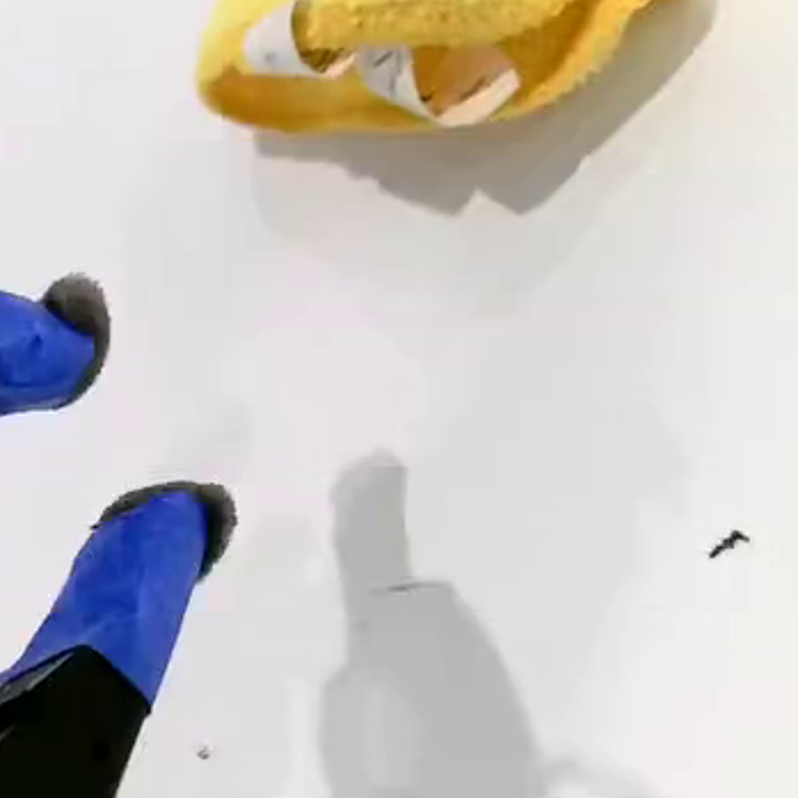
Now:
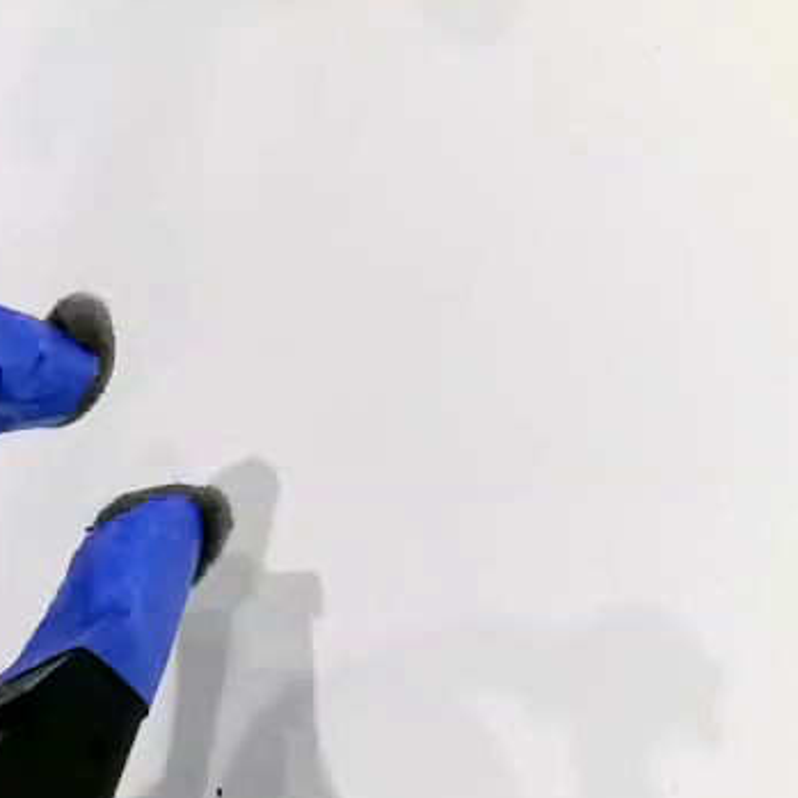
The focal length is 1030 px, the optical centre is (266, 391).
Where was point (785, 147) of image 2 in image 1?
out of view
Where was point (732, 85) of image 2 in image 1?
out of view
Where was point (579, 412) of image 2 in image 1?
out of view
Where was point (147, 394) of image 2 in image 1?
[754, 334]
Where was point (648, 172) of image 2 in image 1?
out of view
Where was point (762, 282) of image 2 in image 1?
out of view
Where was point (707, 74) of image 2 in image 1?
out of view
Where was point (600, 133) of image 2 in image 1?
out of view
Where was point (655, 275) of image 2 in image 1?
out of view
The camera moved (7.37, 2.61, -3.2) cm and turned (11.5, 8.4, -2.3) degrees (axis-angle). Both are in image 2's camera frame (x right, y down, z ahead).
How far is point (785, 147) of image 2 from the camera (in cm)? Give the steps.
Same point in image 1: out of view, so can't triangulate
Depth by eye ≈ 13.2 cm
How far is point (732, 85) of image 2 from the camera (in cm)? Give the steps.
Same point in image 1: out of view, so can't triangulate
Depth by eye ≈ 13.9 cm
